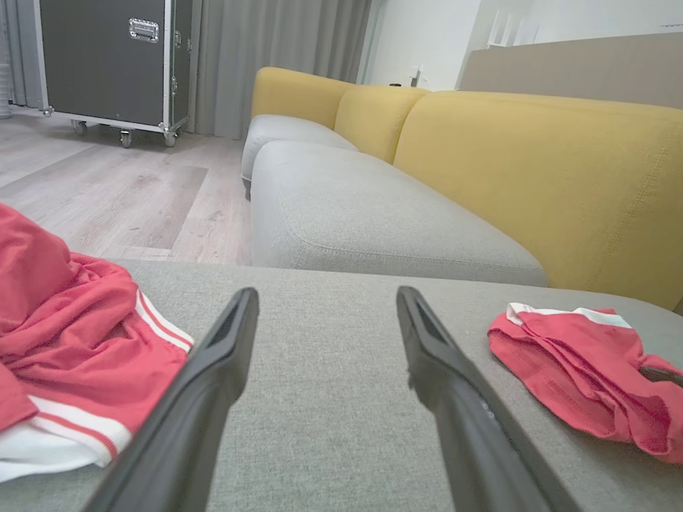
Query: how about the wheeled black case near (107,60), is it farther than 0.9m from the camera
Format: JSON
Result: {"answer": true}
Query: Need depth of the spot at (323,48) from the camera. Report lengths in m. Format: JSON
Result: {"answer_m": 3.27}
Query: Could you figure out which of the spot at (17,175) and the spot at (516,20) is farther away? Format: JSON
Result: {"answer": "spot at (516,20)"}
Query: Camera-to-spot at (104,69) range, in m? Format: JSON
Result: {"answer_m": 2.03}
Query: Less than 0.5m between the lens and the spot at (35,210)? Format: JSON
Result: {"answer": false}
